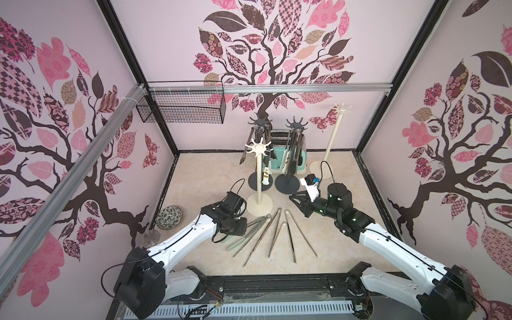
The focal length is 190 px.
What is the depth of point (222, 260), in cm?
83.3
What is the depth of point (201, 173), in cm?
113.2
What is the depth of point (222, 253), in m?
0.84
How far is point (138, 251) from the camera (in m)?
0.43
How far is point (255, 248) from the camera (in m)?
0.86
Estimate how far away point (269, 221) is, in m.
0.93
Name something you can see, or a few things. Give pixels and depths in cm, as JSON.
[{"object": "white handled tongs", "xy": [268, 170], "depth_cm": 73.7}, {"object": "steel tongs", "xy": [286, 212], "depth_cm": 96.6}, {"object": "grey utensil rack", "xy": [289, 183], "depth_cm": 107.1}, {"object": "steel tongs white tips", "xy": [284, 164], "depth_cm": 86.1}, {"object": "long steel tongs", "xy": [268, 219], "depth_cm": 93.8}, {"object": "short steel tongs", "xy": [284, 223], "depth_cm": 92.7}]
